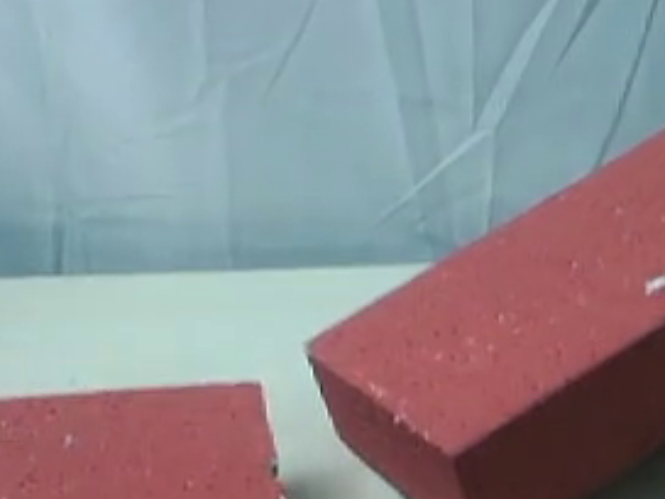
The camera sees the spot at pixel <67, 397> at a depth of 0.471 m.
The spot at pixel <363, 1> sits 0.716 m from the camera.
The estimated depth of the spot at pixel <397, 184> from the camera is 0.760 m.
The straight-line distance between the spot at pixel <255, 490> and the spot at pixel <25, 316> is 0.290 m.
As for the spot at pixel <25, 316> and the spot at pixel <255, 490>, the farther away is the spot at pixel <25, 316>.
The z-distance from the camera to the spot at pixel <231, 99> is 0.735 m.
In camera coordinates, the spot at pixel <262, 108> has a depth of 0.738 m.
